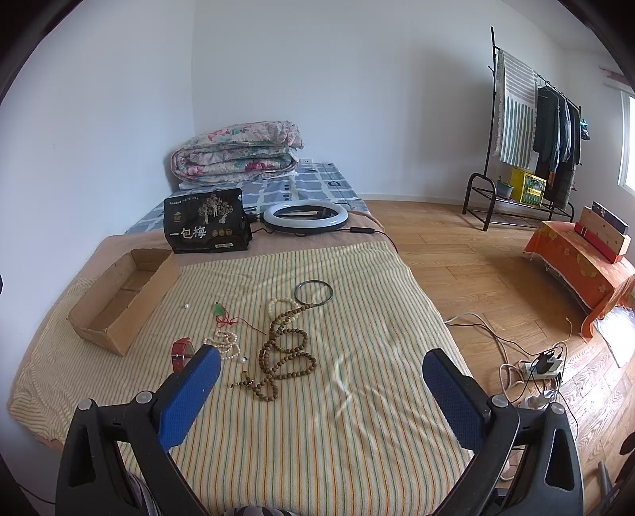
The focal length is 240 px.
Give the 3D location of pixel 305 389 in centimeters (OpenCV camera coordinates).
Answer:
(-1.8, 14.8, 29.5)

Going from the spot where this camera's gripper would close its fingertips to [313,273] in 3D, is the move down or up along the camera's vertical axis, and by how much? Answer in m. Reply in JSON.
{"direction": "up", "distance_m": 0.042}

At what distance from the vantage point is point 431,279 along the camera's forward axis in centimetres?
103.2

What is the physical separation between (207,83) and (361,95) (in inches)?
43.93

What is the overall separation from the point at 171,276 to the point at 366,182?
65.98 inches

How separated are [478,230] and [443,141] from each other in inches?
31.03

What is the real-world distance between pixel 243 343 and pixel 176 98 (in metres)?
1.596

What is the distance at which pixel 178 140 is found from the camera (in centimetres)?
118.9

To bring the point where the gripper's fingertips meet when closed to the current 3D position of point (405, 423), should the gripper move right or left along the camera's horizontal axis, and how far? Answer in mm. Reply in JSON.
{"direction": "right", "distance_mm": 105}

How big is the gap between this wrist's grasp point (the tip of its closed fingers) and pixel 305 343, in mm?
235

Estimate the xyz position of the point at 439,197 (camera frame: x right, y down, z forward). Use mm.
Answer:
(1050, -692, 1888)

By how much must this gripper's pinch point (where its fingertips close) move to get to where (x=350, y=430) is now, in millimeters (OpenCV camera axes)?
(36, 148, 120)

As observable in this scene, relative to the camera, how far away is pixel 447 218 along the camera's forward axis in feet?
5.382

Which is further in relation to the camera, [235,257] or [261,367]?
[235,257]

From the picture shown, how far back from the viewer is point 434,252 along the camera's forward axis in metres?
1.225

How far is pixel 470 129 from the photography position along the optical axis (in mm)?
1504

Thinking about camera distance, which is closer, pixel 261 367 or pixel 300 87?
pixel 261 367

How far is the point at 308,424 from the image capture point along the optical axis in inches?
10.07

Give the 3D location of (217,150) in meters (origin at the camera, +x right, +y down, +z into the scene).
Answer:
(-0.551, -0.676, 1.115)

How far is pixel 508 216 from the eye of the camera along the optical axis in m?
1.748

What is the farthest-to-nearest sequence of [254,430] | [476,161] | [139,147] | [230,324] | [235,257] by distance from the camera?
1. [476,161]
2. [139,147]
3. [235,257]
4. [230,324]
5. [254,430]

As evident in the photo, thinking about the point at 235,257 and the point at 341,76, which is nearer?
the point at 235,257

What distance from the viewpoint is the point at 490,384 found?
578mm

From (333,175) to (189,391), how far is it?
1.385 meters

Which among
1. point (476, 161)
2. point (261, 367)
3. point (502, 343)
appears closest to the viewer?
point (261, 367)

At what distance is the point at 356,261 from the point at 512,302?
2.955ft

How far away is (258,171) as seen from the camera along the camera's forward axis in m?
1.222
